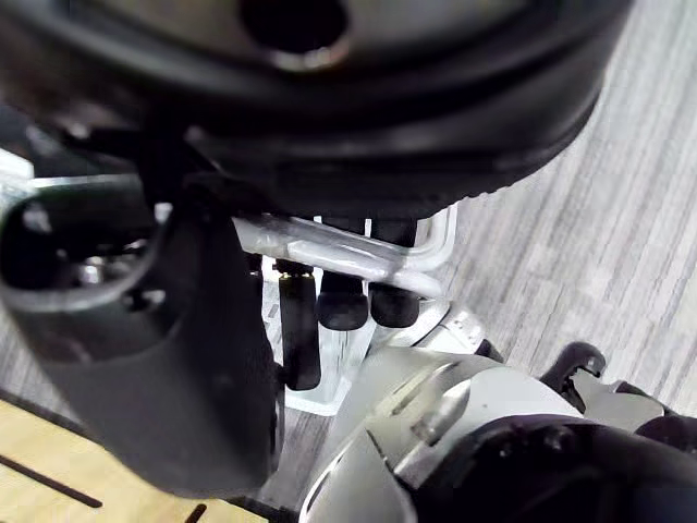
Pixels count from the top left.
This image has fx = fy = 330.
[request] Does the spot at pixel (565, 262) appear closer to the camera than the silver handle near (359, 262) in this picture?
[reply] no
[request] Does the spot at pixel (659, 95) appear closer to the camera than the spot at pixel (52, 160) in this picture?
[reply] no
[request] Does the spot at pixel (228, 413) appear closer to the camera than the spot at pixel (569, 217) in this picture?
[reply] yes
